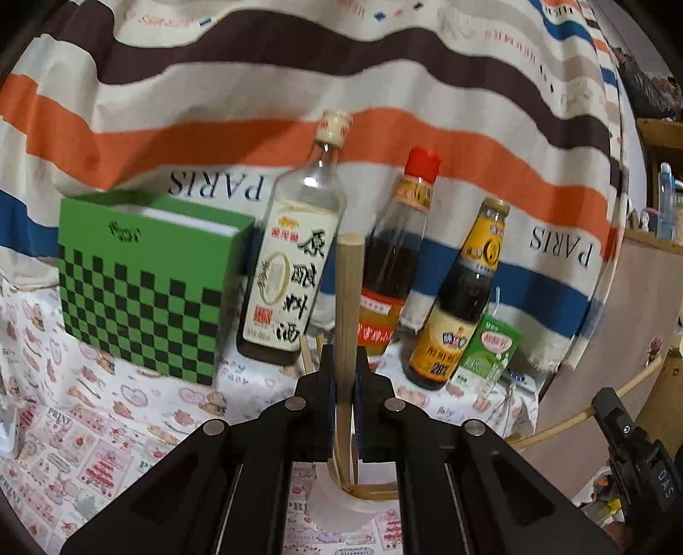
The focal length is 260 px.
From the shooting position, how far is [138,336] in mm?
165

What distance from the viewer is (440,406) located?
287 mm

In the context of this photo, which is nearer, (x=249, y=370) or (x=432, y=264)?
(x=249, y=370)

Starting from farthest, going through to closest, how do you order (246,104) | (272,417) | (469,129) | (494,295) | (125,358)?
(494,295) > (469,129) > (246,104) > (125,358) > (272,417)

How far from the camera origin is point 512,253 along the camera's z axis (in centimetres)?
31.2

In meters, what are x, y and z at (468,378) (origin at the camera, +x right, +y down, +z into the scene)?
(0.183, 0.133, 0.323)

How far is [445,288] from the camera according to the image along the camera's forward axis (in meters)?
0.29

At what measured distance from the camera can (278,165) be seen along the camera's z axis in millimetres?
278

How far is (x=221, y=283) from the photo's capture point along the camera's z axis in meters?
0.17

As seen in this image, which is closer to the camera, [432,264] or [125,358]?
[125,358]

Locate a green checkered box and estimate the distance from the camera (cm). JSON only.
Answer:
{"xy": [145, 286], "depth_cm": 15.4}

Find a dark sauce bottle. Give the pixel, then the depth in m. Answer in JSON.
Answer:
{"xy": [460, 307], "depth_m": 0.272}

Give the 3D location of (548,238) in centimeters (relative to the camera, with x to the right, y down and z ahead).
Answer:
(31.1, -7.0, 29.6)

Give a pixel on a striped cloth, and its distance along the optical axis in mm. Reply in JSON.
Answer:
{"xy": [298, 107], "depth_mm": 247}

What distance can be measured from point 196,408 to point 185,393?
0.02 meters

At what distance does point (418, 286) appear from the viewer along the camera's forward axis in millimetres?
302

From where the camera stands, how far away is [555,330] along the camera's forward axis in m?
0.26

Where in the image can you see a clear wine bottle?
(298, 264)

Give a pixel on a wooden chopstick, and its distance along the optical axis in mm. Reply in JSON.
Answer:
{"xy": [347, 299], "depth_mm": 73}

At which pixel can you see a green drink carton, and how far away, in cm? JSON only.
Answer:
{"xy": [487, 354], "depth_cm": 31.0}

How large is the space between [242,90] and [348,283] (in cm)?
24.4

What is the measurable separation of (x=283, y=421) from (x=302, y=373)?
19.8 cm

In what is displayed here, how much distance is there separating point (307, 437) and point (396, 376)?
0.26 meters
